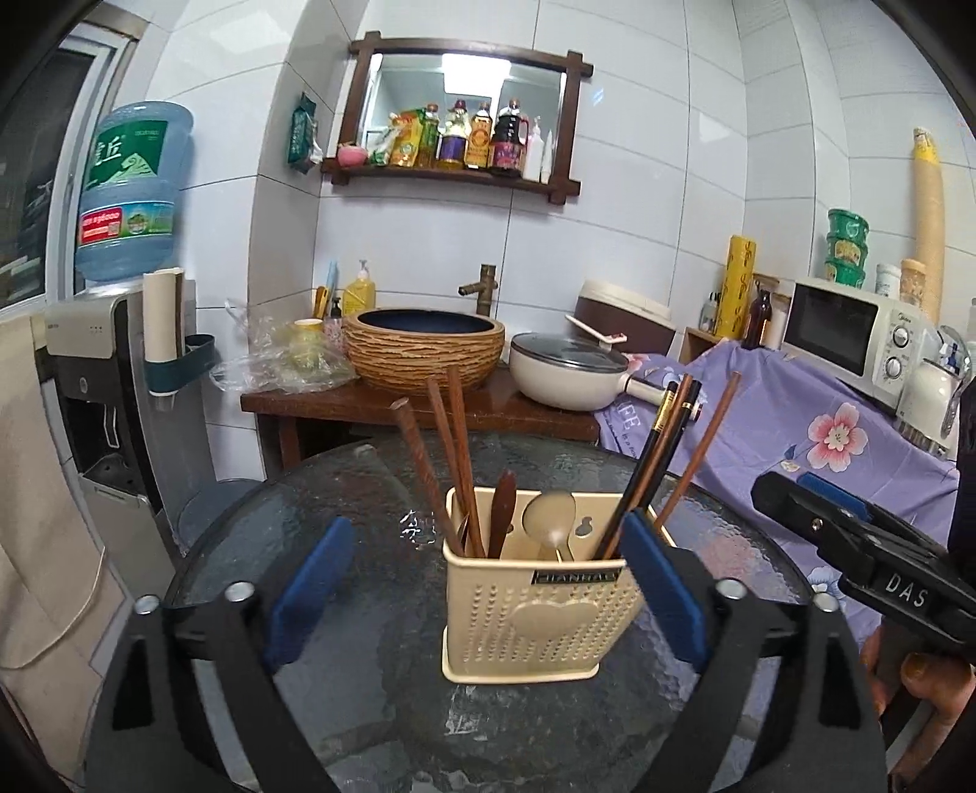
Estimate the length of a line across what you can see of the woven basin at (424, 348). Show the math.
Actual size ≈ 35.2 cm
Edge pixels: (344, 348), (500, 355)
Size in pixels = sqrt((500 - 344)^2 + (355 - 348)^2) = 156 px
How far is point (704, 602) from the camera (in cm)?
6.9
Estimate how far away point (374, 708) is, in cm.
20.9
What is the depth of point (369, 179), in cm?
93.5
